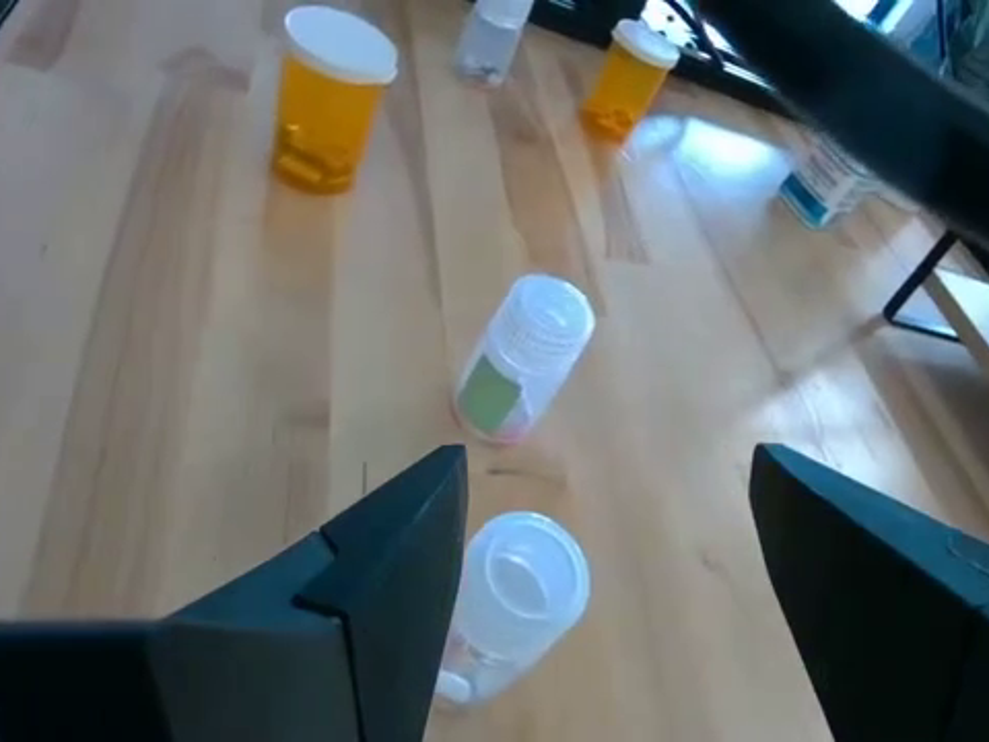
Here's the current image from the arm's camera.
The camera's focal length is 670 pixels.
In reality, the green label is 2.0 centimeters wide.
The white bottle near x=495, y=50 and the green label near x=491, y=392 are 29.8 centimeters apart.
